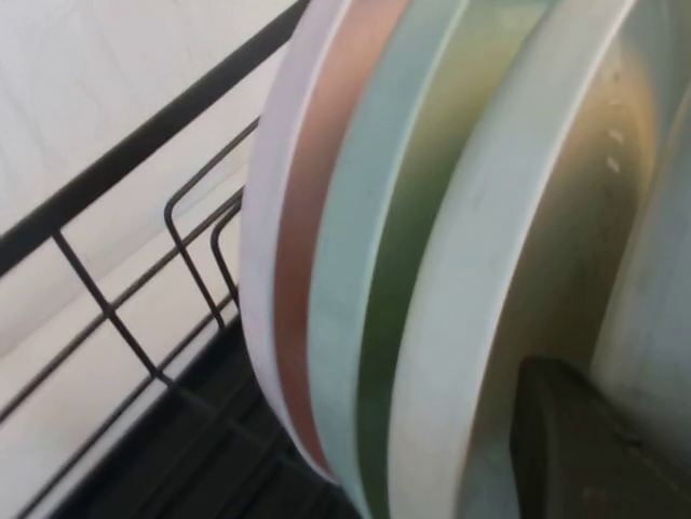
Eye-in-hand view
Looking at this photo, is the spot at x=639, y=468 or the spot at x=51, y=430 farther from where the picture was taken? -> The spot at x=51, y=430
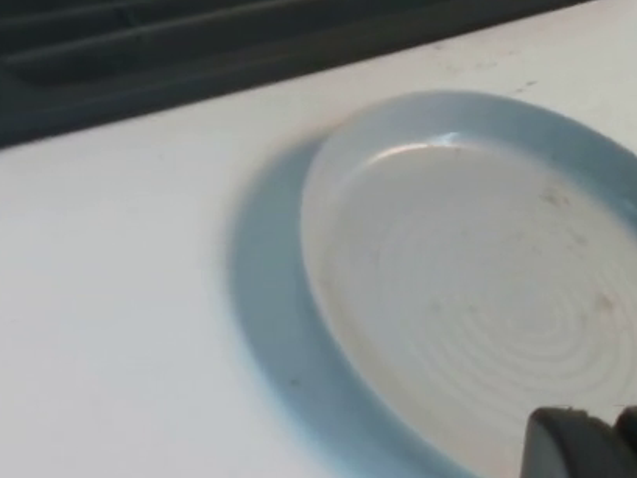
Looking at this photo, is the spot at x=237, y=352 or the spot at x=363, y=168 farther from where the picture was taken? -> The spot at x=363, y=168
